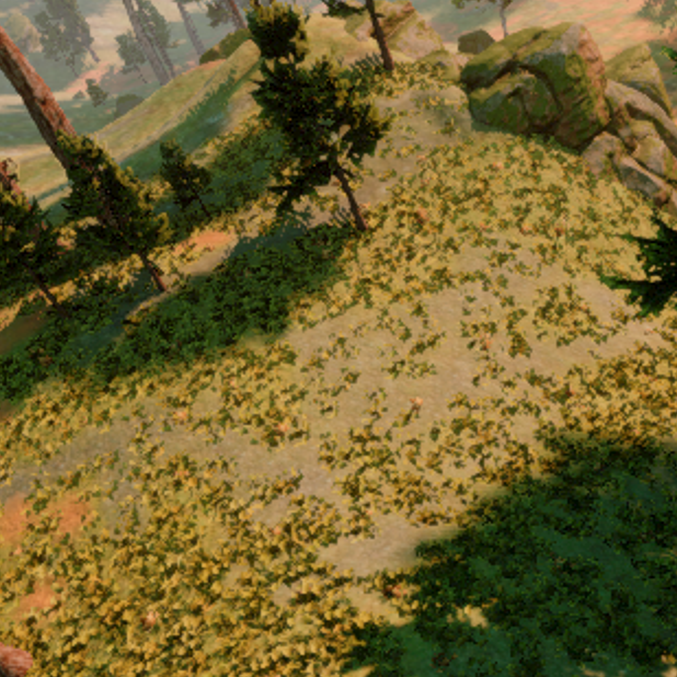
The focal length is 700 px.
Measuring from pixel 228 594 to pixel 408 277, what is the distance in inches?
520

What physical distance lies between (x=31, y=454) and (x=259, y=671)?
12.4m

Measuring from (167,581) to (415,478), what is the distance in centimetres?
721

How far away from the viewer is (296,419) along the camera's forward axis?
22.3 metres

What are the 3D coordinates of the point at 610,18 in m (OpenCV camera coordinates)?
(26.34, -30.78, 65.23)

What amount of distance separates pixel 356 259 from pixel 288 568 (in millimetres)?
12791

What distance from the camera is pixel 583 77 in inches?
1215

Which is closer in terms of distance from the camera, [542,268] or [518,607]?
[518,607]

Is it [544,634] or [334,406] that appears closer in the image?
[544,634]

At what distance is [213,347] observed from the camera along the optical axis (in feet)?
80.7

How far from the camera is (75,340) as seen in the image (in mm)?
26570

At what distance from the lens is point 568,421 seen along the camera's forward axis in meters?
22.4

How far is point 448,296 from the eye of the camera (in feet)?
84.6

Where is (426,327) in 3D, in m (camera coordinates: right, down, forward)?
(3.22, -0.37, 24.72)

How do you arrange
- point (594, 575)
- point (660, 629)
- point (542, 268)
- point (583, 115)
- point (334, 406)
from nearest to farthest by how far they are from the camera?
point (660, 629) < point (594, 575) < point (334, 406) < point (542, 268) < point (583, 115)

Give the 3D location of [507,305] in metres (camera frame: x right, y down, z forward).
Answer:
(6.44, -1.22, 25.82)

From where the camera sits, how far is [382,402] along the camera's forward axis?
22659mm

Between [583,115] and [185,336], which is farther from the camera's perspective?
[583,115]

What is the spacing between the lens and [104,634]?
18772mm

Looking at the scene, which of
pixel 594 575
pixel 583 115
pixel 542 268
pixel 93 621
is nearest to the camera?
pixel 594 575

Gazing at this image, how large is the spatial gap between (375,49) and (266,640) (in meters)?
32.7

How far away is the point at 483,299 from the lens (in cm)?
2586

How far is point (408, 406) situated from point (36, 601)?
38.9 ft
